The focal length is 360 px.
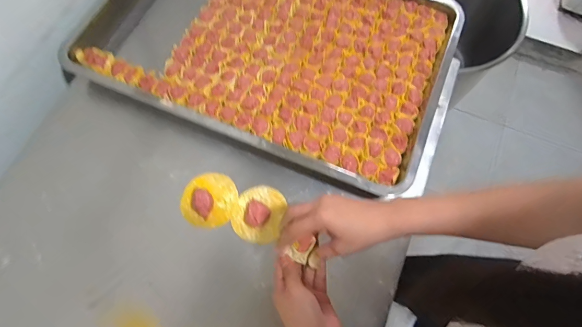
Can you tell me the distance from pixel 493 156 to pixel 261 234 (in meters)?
1.445

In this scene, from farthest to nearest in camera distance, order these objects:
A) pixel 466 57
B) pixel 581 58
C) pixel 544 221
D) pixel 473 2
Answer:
pixel 581 58 → pixel 466 57 → pixel 473 2 → pixel 544 221

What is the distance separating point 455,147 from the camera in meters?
1.669

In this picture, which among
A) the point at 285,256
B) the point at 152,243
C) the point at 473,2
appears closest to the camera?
the point at 285,256

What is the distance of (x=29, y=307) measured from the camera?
473mm

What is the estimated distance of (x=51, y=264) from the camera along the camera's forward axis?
487 mm

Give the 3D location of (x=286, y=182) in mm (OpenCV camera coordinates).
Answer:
(-8, 29, 568)

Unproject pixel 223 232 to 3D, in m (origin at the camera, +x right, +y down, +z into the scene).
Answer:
(-0.098, 0.101, 0.524)

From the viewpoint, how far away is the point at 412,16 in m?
0.634

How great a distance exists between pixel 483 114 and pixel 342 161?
1.321 metres

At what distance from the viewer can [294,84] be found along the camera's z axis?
0.583m

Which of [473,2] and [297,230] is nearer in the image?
[297,230]

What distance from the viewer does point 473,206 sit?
36.6 centimetres

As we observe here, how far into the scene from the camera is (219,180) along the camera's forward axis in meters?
0.553

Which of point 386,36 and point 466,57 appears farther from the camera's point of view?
point 466,57

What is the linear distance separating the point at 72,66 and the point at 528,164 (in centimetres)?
168.9

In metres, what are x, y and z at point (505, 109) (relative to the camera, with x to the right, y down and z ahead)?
(0.960, -0.242, 1.601)

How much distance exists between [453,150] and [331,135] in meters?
1.327

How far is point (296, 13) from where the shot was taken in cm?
63.5

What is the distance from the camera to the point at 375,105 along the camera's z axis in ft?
1.874

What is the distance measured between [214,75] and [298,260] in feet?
1.071

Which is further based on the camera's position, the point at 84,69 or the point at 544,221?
the point at 84,69

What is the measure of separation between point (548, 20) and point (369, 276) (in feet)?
5.147
